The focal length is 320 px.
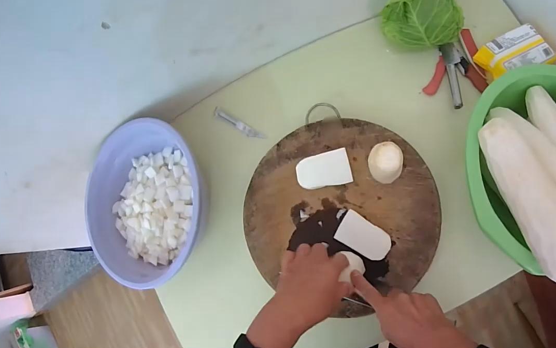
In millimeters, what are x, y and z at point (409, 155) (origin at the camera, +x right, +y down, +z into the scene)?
(213, -33, 492)

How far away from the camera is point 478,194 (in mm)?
379

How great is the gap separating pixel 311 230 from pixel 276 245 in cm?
6.7

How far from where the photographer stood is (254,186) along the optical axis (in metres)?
0.559

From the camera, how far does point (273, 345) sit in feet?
1.035

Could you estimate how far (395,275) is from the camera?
47.2 cm

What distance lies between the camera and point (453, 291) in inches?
17.97

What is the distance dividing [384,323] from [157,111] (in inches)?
22.18

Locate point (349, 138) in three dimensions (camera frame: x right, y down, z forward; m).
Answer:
(0.117, -0.060, 0.521)

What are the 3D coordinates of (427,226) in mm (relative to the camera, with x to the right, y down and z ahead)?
(238, 83, 467)

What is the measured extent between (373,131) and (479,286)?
33.9 centimetres

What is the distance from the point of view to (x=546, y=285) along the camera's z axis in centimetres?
79.6

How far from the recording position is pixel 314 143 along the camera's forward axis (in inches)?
21.31

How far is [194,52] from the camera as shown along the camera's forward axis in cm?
51.7

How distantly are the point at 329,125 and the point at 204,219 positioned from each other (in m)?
0.297

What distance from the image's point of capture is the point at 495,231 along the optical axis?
0.361 metres

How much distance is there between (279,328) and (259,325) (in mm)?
32
